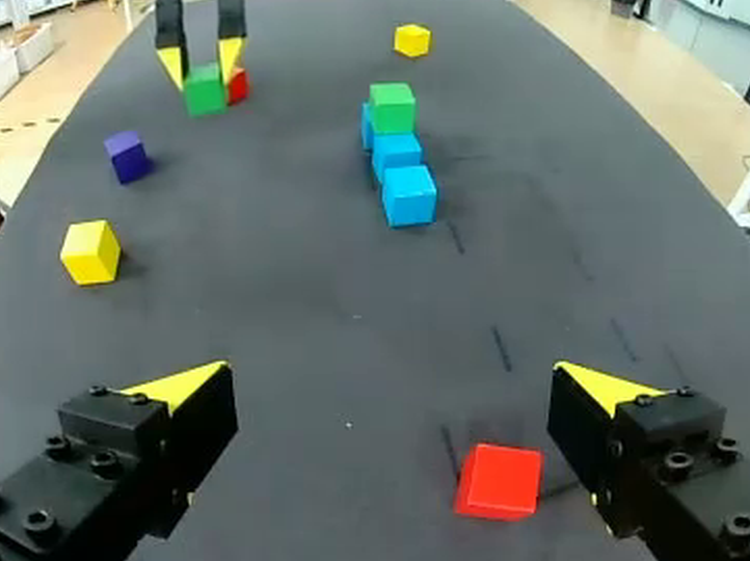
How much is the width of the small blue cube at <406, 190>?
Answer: 3.6 centimeters
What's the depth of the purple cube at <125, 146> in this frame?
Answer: 29.8 centimeters
